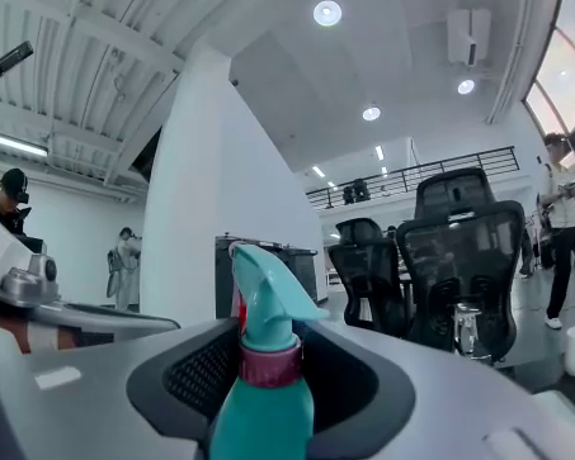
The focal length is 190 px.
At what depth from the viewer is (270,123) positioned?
586.7 cm

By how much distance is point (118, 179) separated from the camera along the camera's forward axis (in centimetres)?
266.1

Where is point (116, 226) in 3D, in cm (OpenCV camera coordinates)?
(-339.9, -7.2, 301.5)

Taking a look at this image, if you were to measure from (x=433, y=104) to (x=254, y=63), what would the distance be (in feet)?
16.399

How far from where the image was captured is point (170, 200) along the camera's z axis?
702mm

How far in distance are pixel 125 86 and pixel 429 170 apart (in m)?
6.898

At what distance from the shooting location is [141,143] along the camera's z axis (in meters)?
1.868

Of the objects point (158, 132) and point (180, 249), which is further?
point (158, 132)

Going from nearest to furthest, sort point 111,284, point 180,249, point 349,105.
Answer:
1. point 180,249
2. point 111,284
3. point 349,105

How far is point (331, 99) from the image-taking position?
4.792 meters

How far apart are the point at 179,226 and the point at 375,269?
1070mm

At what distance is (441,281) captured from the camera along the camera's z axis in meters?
0.662

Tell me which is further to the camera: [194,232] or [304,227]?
[304,227]

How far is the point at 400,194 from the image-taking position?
4991 millimetres

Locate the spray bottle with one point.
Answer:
[259, 416]

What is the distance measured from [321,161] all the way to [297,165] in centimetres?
98.4

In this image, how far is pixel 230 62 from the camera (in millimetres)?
1117

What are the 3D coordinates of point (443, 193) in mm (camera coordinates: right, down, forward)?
(575, -134, 596)
